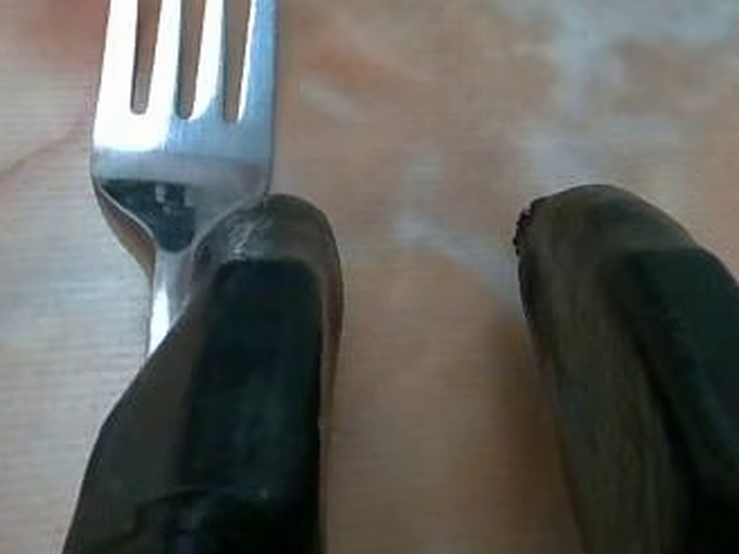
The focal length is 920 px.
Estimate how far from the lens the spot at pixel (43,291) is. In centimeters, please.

10.6 centimeters

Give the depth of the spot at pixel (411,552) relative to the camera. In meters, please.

0.101 meters

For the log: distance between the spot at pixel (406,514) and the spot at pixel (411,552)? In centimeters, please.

0.4 centimeters

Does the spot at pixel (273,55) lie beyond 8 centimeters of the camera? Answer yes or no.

yes

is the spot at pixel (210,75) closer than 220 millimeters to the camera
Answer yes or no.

yes

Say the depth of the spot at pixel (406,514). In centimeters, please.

10.2 centimeters

